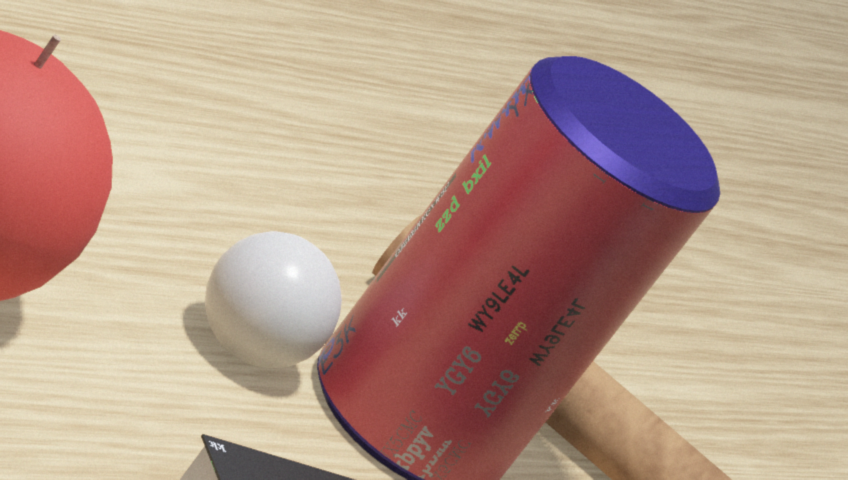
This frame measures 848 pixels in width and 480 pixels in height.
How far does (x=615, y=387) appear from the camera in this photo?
1.212m

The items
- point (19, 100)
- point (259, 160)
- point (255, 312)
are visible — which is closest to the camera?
point (19, 100)

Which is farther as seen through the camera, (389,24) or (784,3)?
(784,3)

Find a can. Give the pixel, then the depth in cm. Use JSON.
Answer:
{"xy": [517, 273], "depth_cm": 110.6}

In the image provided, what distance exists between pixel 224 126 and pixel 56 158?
0.742 feet

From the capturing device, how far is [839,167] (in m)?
1.553

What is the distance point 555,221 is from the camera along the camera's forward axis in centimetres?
109.8

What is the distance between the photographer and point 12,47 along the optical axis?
104.7 cm

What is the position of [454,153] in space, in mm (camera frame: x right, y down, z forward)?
(11, -30, 1345)

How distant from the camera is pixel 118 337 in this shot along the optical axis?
110.9 centimetres

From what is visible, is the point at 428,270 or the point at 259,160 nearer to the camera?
the point at 428,270

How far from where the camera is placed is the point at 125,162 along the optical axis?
3.923 feet

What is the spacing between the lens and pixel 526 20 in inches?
58.27

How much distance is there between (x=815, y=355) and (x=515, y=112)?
0.314 meters

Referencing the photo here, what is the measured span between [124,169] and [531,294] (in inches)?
6.01

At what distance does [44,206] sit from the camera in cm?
103.2

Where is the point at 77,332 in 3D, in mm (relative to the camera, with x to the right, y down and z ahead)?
(-98, 26, 1098)

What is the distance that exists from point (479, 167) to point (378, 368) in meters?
0.067
